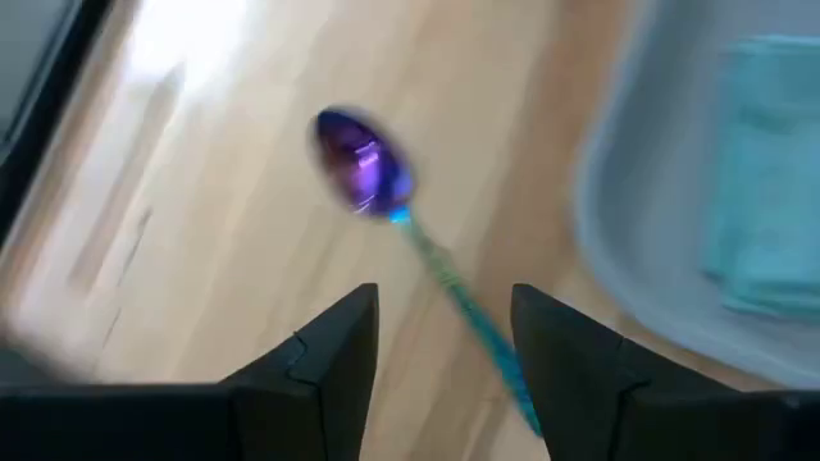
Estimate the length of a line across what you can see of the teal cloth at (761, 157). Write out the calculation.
Actual size ~ 13.2 cm
Endpoints: (761, 37), (761, 313)
Apparent size = 313 - 37 = 276 px
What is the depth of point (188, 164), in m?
0.27
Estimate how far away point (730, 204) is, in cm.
18.7
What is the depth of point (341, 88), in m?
0.26
